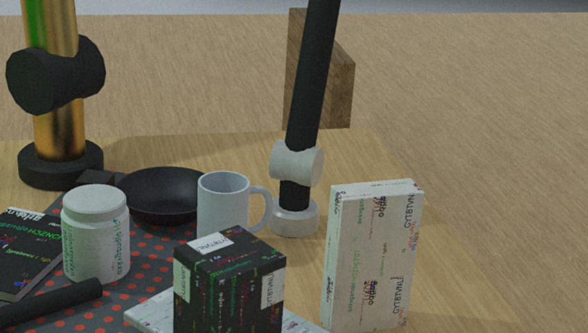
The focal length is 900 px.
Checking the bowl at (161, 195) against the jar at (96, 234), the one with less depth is the jar.
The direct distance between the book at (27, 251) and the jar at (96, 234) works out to 12.6 cm.
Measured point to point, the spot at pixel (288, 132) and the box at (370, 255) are 26.1 cm apart.
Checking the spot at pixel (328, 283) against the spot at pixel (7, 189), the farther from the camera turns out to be the spot at pixel (7, 189).
